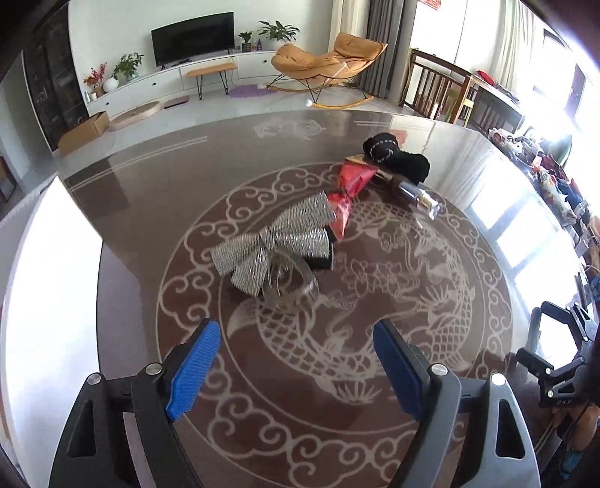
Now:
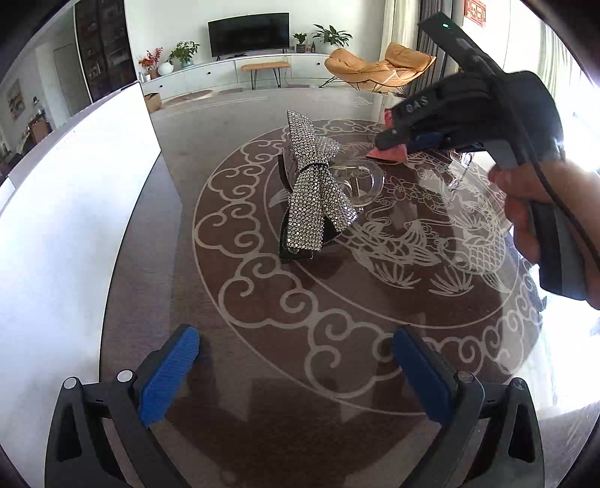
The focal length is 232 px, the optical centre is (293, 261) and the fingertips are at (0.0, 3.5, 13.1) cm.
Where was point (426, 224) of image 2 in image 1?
[389, 322]
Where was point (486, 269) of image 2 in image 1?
[448, 352]
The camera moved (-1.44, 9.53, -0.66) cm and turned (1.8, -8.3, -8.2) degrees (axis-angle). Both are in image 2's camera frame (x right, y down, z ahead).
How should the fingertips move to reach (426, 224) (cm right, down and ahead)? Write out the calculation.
In image 1: (389, 322)
Lens distortion: too large to triangulate
Depth: about 16.2 cm
Right of the camera: about 10.6 cm
Down from the camera: about -2.9 cm
Offset = (right, down, depth) - fingertips = (10.6, -2.9, 16.2) - (0.0, 3.5, 13.1) = (10.6, -6.4, 3.1) cm
Between the fingers? no
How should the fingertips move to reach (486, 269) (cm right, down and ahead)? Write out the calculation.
In image 1: (448, 352)
Lens distortion: too large to triangulate
Depth: about 13.8 cm
Right of the camera: about 15.5 cm
Down from the camera: about 0.7 cm
Offset = (right, down, depth) - fingertips = (15.5, 0.7, 13.8) - (0.0, 3.5, 13.1) = (15.5, -2.8, 0.7) cm
Between the fingers? no
